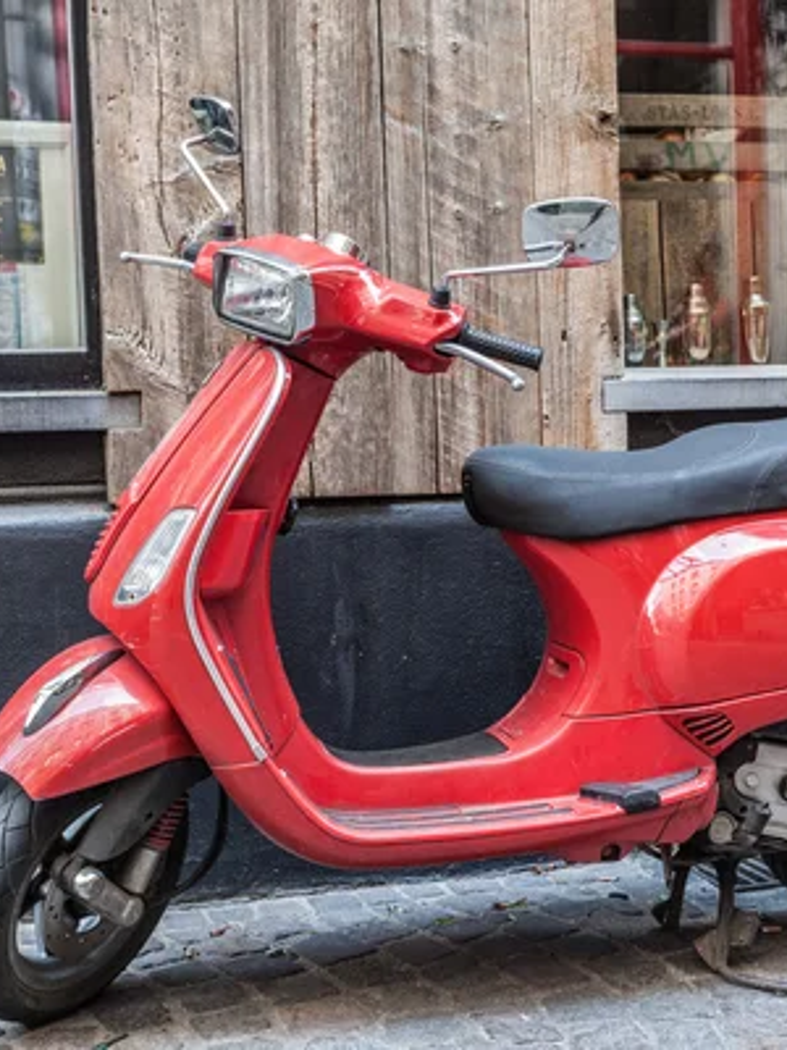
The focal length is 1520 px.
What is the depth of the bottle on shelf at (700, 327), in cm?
475.8
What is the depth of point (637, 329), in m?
4.625
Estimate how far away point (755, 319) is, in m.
4.852
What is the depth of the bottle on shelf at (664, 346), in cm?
466.0
